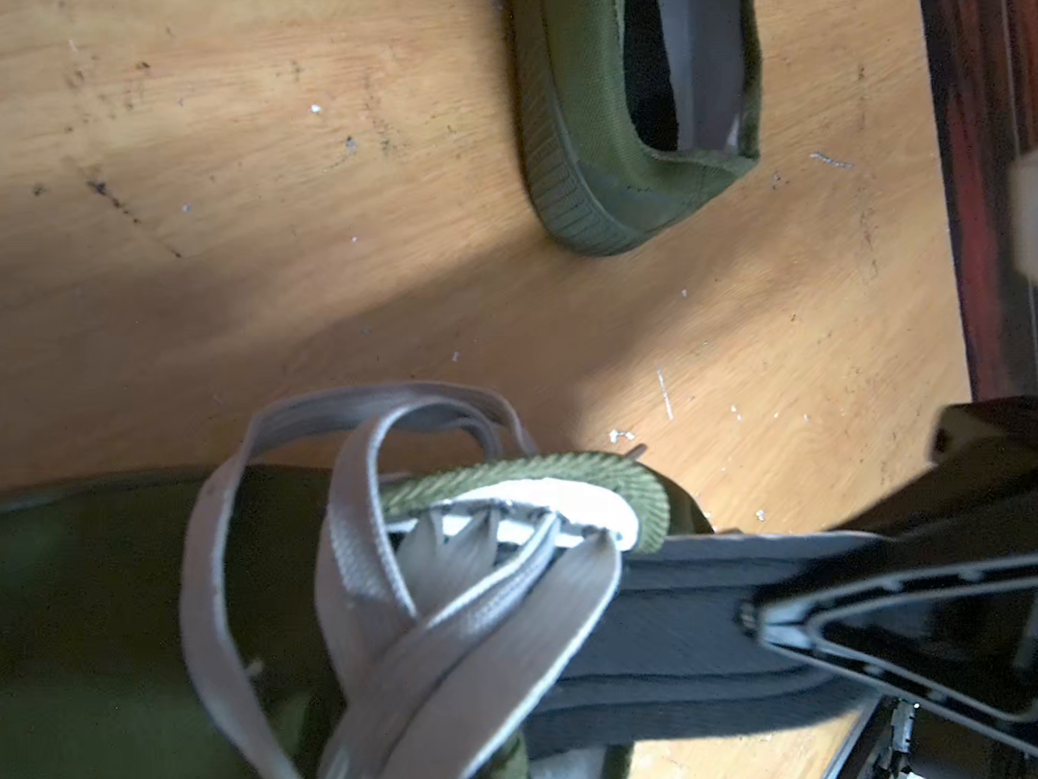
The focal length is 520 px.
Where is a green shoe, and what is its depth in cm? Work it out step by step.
Location: (673, 50)
Edge pixels: (520, 120), (758, 120)
Size in pixels = 758 - 520 = 238 px
Physical size ≈ 8.8 cm
Distance from the camera = focal length * physical size / size in pixels = 520 * 8.8 / 238 = 19.2 cm
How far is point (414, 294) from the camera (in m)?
0.198
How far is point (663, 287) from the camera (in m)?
0.273
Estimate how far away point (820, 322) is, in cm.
36.1
